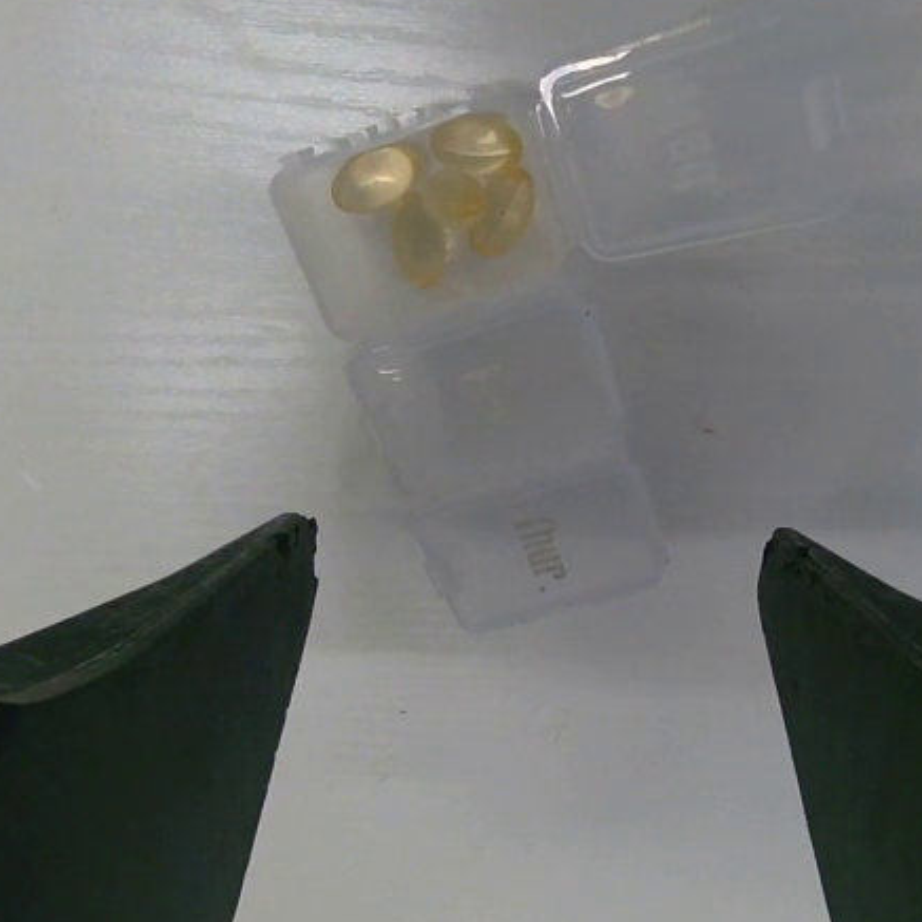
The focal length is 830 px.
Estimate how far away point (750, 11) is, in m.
0.129
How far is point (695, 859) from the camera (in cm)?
21.0
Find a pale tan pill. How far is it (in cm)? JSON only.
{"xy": [372, 178], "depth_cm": 13.8}
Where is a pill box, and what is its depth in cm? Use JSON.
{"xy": [686, 136], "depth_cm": 13.6}
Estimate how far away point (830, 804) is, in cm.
10.9
